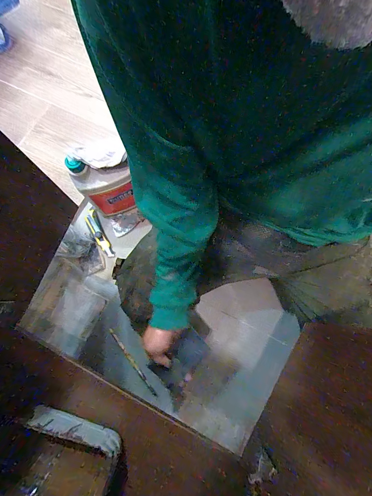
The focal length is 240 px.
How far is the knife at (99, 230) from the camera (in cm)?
76.1
